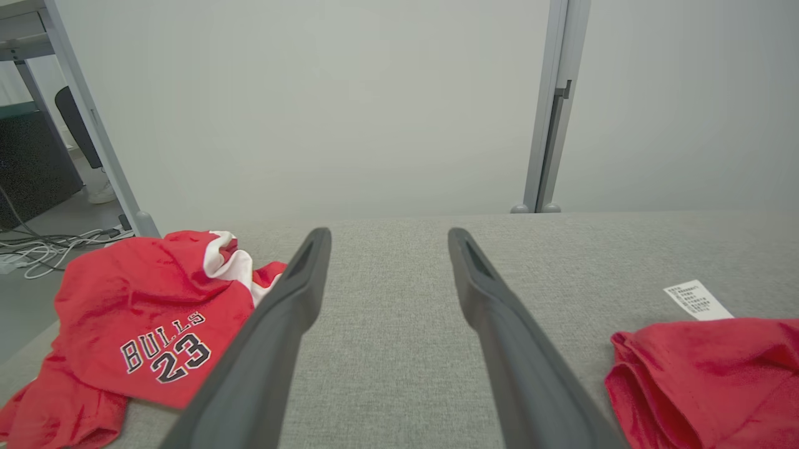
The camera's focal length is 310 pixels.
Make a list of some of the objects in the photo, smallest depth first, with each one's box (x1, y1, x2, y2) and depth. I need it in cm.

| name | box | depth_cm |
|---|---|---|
| red folded cloth | [0, 231, 286, 449] | 23.9 |
| white paper tag | [664, 280, 733, 321] | 24.0 |
| white partition panel | [552, 0, 799, 211] | 57.5 |
| white partition panel | [56, 0, 550, 233] | 64.2 |

